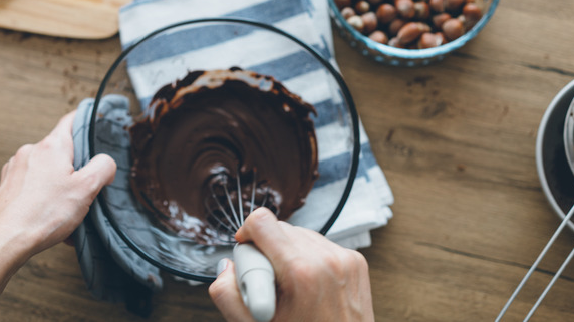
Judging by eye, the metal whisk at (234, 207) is 53 cm from the camera.
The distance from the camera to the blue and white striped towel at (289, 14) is 57 cm.
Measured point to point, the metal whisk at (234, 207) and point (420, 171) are 17 cm apart.
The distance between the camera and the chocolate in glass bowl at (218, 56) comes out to 55 cm.
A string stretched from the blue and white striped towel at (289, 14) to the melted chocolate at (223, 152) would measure 13 cm.
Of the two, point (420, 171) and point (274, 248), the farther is point (420, 171).
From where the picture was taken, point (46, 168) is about 50 cm away.
